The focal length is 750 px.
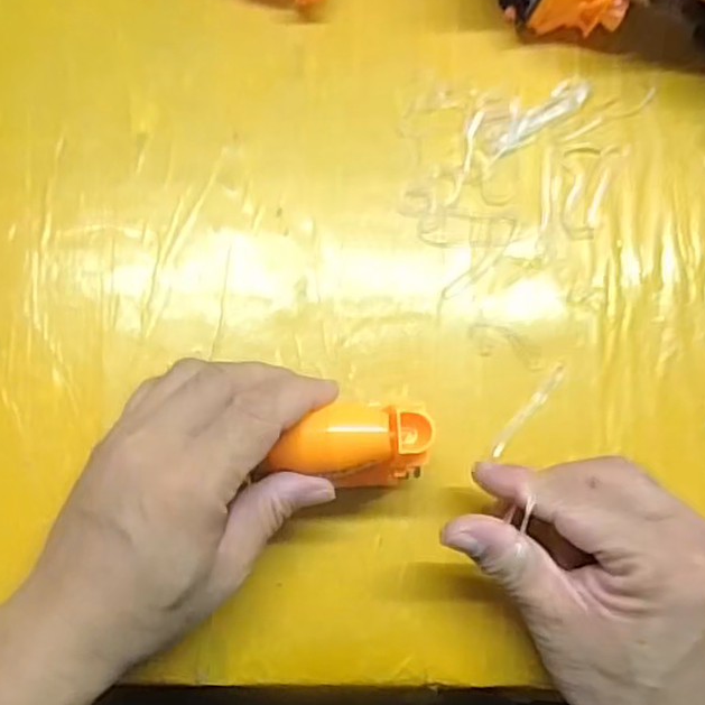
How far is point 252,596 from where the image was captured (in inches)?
13.41

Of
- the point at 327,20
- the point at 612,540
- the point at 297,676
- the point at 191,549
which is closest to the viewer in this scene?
the point at 191,549

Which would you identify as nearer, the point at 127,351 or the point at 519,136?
the point at 127,351

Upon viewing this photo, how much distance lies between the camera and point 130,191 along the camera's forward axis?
38.3cm

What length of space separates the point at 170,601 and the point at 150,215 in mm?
201

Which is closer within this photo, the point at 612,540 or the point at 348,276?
the point at 612,540

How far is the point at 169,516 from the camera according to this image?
263 millimetres

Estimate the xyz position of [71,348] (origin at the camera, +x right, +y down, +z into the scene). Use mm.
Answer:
(-140, -2, 360)

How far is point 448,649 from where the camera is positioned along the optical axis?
1.128 feet

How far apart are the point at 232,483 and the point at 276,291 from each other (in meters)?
0.13

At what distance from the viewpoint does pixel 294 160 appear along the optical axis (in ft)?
1.30

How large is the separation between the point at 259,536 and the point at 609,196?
9.52 inches

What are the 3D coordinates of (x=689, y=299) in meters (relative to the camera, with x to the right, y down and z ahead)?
(0.156, -0.022, 0.395)

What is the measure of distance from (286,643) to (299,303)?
164mm

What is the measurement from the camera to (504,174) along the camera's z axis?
0.40 metres

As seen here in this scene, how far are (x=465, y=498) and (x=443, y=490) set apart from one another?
0.01 metres

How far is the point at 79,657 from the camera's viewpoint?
261mm

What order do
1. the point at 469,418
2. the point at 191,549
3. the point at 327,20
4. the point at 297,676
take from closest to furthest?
the point at 191,549 < the point at 297,676 < the point at 469,418 < the point at 327,20

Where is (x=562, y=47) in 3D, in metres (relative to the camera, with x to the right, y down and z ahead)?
(0.100, -0.149, 0.422)

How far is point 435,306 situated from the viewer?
38.4cm

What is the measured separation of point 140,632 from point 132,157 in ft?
0.79

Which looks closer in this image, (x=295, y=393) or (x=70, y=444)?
(x=295, y=393)

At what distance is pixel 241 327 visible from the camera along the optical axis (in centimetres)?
37.2
